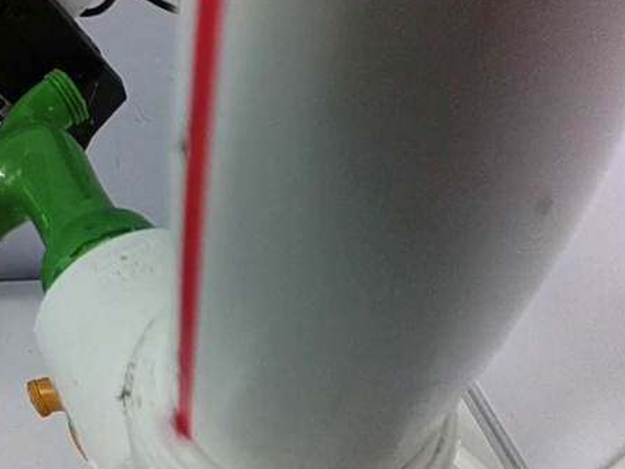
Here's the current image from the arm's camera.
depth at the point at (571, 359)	53.4 cm
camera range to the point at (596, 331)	50.0 cm
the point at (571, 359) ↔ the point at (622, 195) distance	20.6 cm
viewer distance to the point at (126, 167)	61.5 cm
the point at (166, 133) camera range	60.6 cm
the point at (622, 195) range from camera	46.1 cm
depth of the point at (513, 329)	62.4 cm
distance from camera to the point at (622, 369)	46.4 cm
